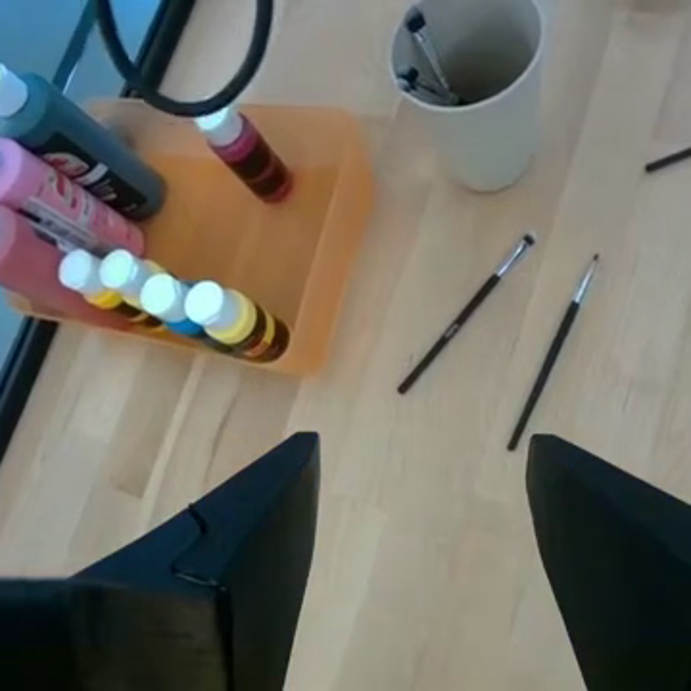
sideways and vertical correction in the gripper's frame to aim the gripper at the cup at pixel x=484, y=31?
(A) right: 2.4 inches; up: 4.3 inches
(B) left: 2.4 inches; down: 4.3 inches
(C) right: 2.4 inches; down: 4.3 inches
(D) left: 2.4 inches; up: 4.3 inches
A

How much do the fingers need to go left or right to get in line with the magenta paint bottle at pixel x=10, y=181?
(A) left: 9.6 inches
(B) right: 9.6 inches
A

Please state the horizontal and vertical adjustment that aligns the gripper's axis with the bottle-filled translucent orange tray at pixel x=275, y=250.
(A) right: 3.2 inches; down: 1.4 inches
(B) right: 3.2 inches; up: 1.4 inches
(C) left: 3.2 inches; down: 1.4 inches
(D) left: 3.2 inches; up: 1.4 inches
C

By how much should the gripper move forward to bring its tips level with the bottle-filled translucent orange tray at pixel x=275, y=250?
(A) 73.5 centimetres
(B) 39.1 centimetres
B

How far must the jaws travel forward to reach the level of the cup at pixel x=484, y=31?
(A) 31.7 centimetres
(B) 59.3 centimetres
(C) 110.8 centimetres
A

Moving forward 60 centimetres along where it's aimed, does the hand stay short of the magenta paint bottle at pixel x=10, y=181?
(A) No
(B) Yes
A

